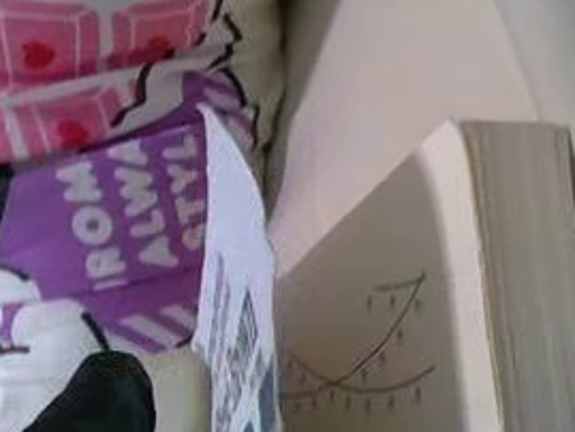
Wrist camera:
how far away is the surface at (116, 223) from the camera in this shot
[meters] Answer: 0.238
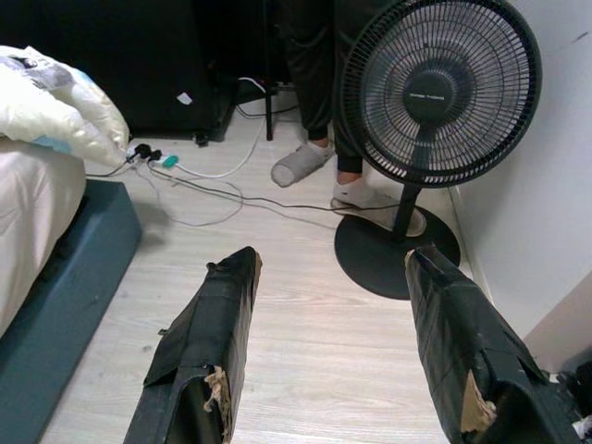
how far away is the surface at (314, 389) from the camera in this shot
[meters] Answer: 0.760
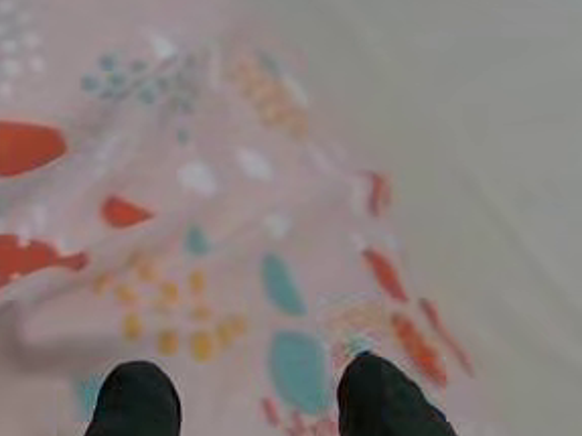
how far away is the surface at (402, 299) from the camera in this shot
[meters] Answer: 0.363
